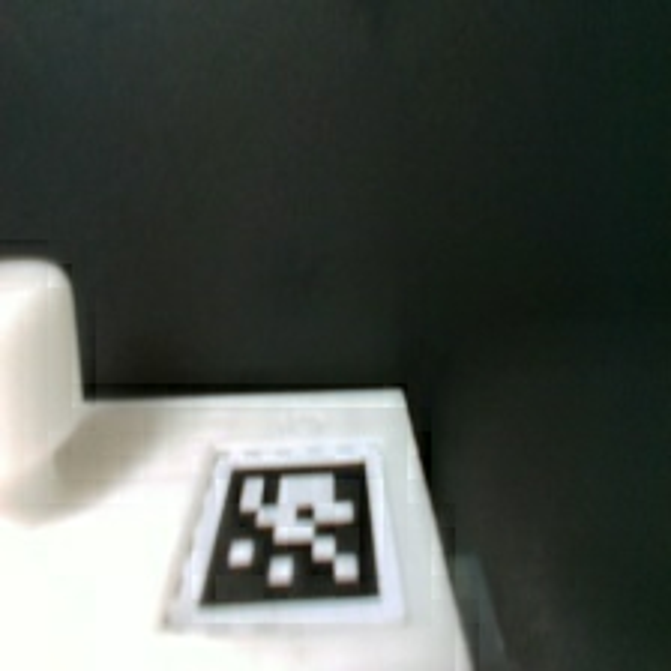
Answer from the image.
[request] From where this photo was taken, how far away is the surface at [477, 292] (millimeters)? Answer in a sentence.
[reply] Along the camera's viewing axis, the surface at [477, 292] is 94 mm out.
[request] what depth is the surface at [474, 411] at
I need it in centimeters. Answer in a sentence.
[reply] The camera sees the surface at [474, 411] at a depth of 9.8 cm.
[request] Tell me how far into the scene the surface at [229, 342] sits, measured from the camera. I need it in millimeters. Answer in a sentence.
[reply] The surface at [229, 342] appears at a camera distance of 95 mm.
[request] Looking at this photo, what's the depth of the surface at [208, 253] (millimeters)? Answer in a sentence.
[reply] Seen from the camera, the surface at [208, 253] lies at a depth of 92 mm.
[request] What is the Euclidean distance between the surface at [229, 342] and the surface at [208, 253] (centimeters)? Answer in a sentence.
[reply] The real-world distance between the surface at [229, 342] and the surface at [208, 253] is approximately 1.1 cm.
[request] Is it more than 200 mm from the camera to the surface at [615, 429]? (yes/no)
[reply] No.
